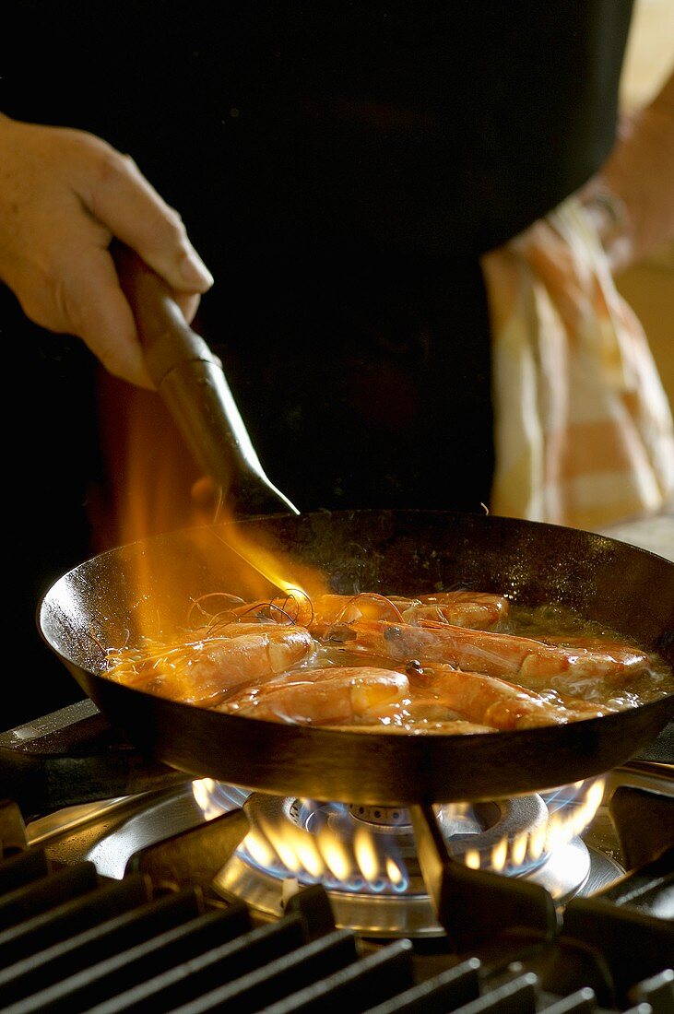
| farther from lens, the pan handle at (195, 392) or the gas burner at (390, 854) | pan handle |
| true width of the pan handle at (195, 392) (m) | 0.029 |
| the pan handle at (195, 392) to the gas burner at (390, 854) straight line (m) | 0.240 |
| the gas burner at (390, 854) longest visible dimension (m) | 0.148 |
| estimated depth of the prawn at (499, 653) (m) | 0.721 |
